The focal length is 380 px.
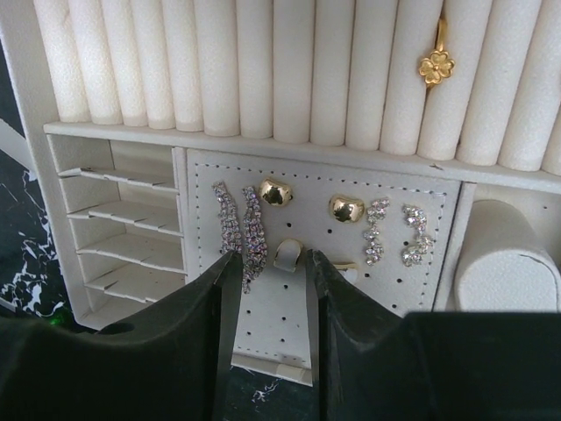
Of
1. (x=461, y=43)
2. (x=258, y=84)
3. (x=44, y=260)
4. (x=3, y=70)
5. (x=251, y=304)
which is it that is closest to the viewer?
(x=461, y=43)

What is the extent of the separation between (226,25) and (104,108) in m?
0.07

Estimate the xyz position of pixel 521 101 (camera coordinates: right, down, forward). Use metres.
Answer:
(0.075, -0.034, 0.116)

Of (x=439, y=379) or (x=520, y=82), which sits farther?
(x=520, y=82)

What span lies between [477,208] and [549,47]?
0.06 m

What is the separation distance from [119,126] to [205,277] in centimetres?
8.6

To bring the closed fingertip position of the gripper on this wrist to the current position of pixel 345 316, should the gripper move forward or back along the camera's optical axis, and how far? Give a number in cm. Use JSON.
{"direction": "back", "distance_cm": 6.9}

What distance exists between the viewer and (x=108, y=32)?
147 millimetres

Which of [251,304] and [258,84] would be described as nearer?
[258,84]

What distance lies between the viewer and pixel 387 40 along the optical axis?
0.12m

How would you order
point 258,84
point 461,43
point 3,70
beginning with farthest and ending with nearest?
point 3,70 > point 258,84 > point 461,43

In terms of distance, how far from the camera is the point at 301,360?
171mm

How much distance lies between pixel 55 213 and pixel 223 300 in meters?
0.11

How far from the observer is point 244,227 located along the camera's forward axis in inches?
6.04

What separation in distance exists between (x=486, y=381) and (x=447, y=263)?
11.3cm

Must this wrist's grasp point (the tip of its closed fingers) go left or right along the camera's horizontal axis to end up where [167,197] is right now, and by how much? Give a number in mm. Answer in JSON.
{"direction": "left", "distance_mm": 54}

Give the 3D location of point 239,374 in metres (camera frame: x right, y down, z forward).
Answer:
(-0.033, 0.133, 0.308)

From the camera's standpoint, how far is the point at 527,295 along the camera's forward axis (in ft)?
0.40

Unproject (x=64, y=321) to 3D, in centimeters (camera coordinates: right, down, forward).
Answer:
(-19.7, 10.1, 34.9)

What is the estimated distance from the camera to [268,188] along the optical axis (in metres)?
0.14

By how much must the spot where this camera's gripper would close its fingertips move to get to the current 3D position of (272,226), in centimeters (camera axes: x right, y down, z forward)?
(0.0, -1.3, 0.2)

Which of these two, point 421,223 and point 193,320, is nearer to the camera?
point 193,320

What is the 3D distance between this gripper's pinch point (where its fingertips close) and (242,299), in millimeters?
30

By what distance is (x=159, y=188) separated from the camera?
0.518 ft

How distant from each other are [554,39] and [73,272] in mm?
216

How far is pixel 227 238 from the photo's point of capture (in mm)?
157

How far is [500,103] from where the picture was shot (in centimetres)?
11.7
